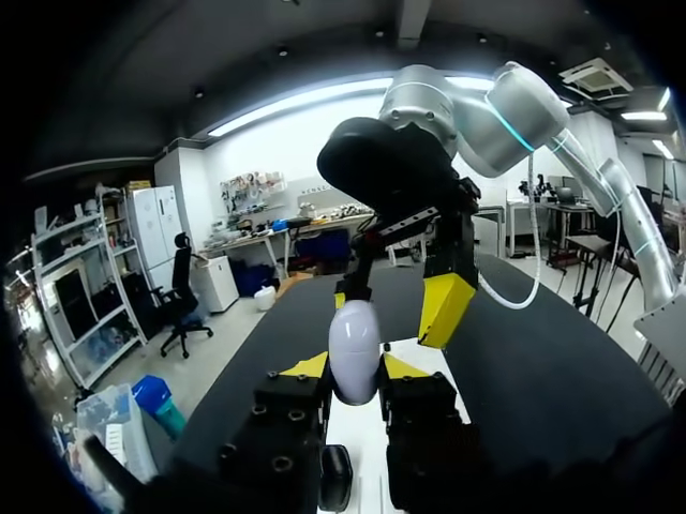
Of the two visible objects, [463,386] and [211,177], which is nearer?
[463,386]

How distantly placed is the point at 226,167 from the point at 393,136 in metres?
3.88

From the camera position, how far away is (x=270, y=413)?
0.06m

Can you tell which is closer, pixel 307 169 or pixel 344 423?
pixel 344 423

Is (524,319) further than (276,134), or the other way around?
(276,134)

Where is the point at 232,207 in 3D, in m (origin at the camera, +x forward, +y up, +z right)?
(3.119, 0.997, -2.029)

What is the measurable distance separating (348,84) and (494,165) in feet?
9.14

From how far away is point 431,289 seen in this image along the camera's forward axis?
0.11m

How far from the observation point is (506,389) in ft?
0.69

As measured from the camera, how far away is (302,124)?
2701mm

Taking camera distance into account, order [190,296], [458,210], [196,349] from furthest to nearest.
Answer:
[190,296], [196,349], [458,210]

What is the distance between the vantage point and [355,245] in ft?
0.72

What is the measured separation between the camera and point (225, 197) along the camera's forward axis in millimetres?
3082

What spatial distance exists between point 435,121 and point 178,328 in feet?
8.26

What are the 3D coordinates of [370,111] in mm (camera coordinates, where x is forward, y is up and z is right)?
(2583, 2186, 158)

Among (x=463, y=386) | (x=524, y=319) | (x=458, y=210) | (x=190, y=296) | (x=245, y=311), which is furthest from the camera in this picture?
(x=245, y=311)

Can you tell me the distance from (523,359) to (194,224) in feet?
12.58

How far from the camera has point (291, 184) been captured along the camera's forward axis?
2973mm

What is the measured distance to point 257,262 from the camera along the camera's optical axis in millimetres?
3106

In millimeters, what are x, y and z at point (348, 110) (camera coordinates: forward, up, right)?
(2600, 2221, -140)

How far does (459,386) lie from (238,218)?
3653mm

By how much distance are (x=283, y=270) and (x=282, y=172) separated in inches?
56.01

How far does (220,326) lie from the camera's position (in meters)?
2.08
